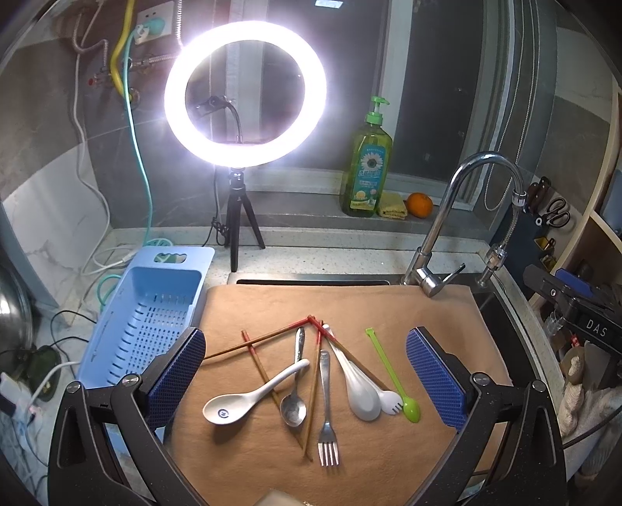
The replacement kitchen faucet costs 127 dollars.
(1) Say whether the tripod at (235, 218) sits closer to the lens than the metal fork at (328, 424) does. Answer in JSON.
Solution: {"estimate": false}
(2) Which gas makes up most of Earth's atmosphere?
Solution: Nitrogen makes up most of Earth's atmosphere.
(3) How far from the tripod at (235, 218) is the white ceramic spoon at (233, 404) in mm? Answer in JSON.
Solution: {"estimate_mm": 338}
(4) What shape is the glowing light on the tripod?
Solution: The glowing light is shaped like a ring.
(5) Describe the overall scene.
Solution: This is a kitchen counter by a window, with a brown sheet laid out beside and partly over a sink. Chopsticks and assorted eating utensils lie on the sheet, with a lamp, a pump bottle and a faucet behind them. Two dark gripper arms with textured pads reach in from the bottom.
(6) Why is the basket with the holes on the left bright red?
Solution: It isn't red; the basket with the holes is light blue.
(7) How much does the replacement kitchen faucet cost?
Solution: 127 dollars
